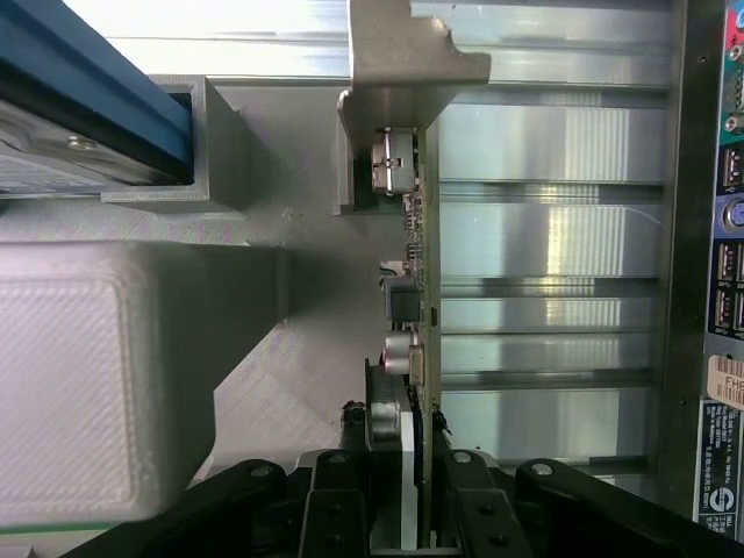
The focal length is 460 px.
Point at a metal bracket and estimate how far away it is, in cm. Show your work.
Pixel: (409, 70)
Endpoints: (352, 78), (487, 78)
Apparent size = 487 - 352 = 135 px
Physical size ≈ 1.8 cm
Distance = focal length × physical size / apparent size = 460 × 1.8 / 135 = 6.1 cm
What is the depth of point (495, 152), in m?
0.187
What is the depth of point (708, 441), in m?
0.183
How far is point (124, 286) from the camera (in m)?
0.042
